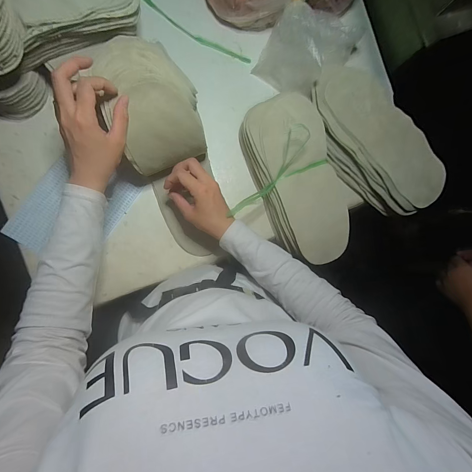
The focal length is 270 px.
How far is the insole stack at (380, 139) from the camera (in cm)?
48.4
